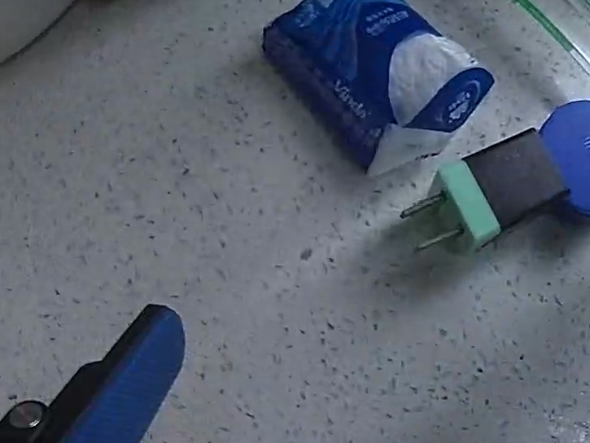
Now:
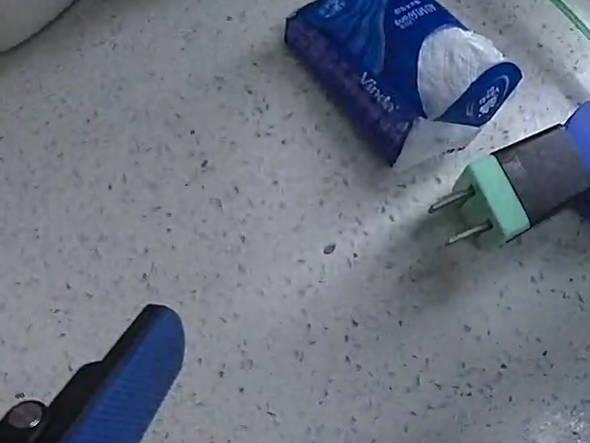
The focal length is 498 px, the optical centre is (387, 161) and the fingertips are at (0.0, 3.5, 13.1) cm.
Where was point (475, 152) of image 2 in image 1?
[451, 156]
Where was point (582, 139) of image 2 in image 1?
[556, 143]
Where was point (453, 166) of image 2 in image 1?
[429, 171]
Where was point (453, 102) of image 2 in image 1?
[422, 108]
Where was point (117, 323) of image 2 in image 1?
[104, 328]
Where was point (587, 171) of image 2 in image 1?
[560, 175]
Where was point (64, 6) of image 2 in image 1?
[52, 20]
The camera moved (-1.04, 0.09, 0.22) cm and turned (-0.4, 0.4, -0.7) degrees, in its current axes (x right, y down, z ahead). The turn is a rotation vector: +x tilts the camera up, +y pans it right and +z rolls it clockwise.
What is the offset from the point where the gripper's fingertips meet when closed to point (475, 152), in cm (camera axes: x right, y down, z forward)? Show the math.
Match in image 1: (451, 156)
Lens distortion: small
Without the rotation = (451, 156) rotated by (0.4, -0.4, 0.7) degrees = (448, 153)
Parallax in x = 448 − 475 = -27 px
Pixels from centre = 448 − 387 = 61 px
Depth = (focal length × move right − pixels from centre × move ahead) ÷ parallax = (498 × (-1.04) − 61 × 0.22) ÷ (-27) = (-517.92 − 13.42) ÷ (-27) = -531.34 ÷ (-27) = 19.7 cm
Right of the camera = (x − centre x) × depth ÷ focal length = (475 − 387) × 19.7 ÷ 498 = 3.5 cm
Down from the camera = (y − centre y) × depth ÷ focal length = (152 − 161) × 19.7 ÷ 498 = -0.4 cm
From the fingertips = (right, down, depth) − fingertips = (3.5, -0.4, 19.7) − (0.0, 3.5, 13.1) = (3.5, -3.9, 6.6) cm
If I closed now, would that point be between the fingertips? no
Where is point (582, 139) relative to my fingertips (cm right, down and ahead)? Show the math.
Match in image 1: (556, 143)
Lens distortion: too large to triangulate
Estimated depth ≈ 17.5 cm
Right of the camera ≈ 7.2 cm
Down from the camera ≈ -0.8 cm
From the fingertips = (right, down, depth) − fingertips = (7.2, -0.8, 17.5) − (0.0, 3.5, 13.1) = (7.2, -4.3, 4.4) cm
If I closed now, would that point be between the fingertips? no
